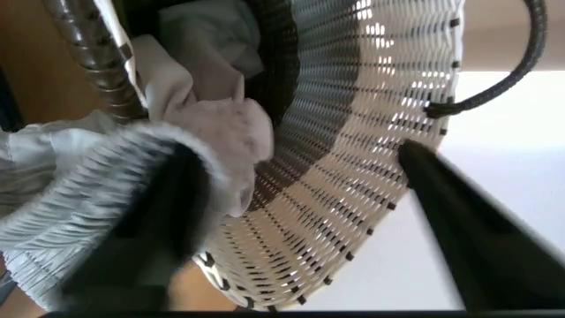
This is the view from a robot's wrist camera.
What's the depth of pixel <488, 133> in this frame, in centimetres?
59.8cm
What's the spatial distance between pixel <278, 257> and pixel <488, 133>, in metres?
0.548m
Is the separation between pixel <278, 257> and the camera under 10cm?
No
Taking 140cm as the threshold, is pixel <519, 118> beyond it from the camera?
No
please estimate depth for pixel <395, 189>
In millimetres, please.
303mm
